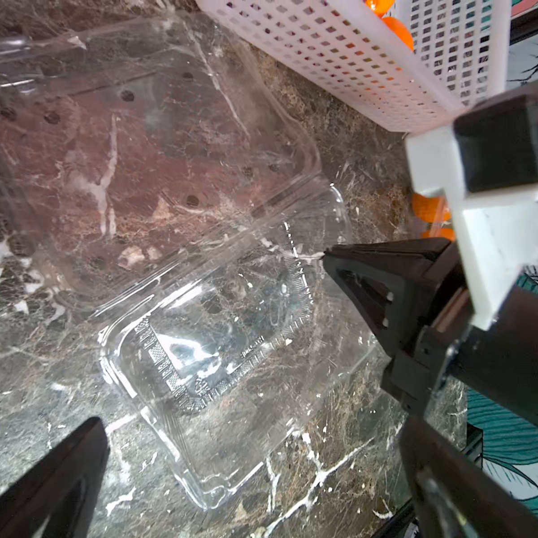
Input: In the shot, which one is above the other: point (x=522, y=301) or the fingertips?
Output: Point (x=522, y=301) appears above the fingertips in the shot.
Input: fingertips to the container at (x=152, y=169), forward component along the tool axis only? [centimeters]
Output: Looks like 14.6cm.
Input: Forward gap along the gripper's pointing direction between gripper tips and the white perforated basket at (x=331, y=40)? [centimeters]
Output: 19.0cm along the approach axis.
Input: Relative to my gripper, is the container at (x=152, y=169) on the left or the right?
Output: Left, judging by the image.
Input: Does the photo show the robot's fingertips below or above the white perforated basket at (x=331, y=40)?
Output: In the photo, the robot's fingertips are below the white perforated basket at (x=331, y=40).
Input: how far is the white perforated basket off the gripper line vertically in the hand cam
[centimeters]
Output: Estimate: 12.2cm up.
